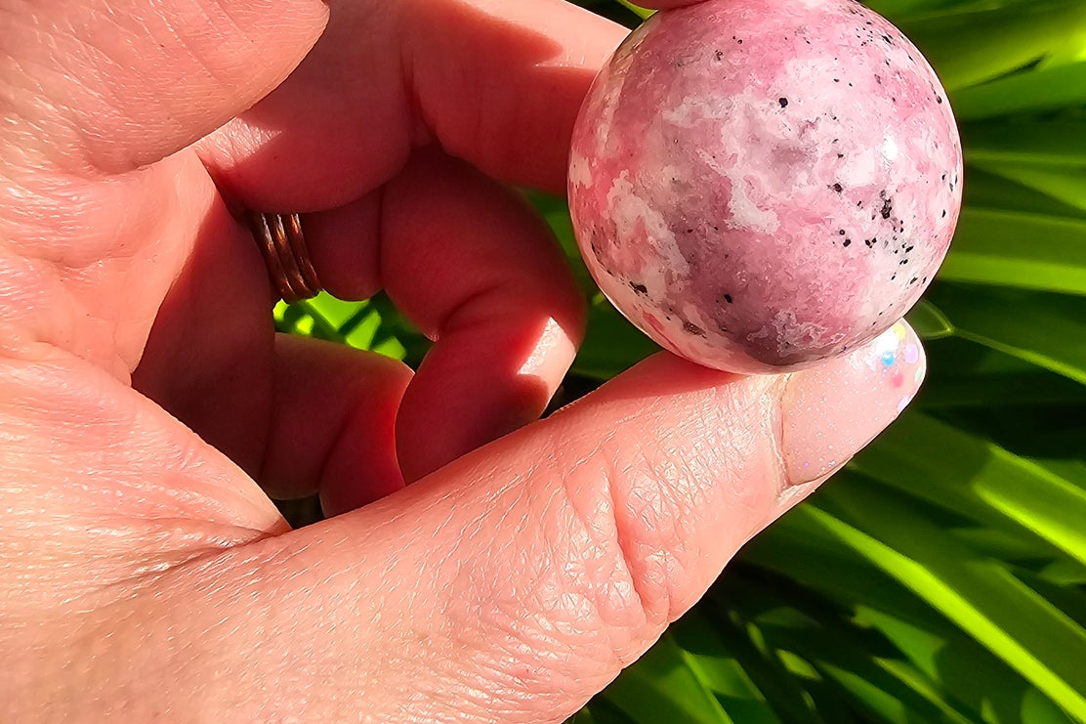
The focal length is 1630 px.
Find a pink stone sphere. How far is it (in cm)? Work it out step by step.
Pixel: (765, 178)
Edges: (580, 246), (949, 110)
Size in pixels = sqrt((949 - 580)^2 + (246 - 110)^2) = 393 px
Real size ≈ 4.1 cm
Distance = focal length * real size / size in pixels = 1630 * 4.1 / 393 = 17.0 cm
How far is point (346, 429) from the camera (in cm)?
24.9
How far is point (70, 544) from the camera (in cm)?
16.6
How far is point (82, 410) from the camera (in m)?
0.177
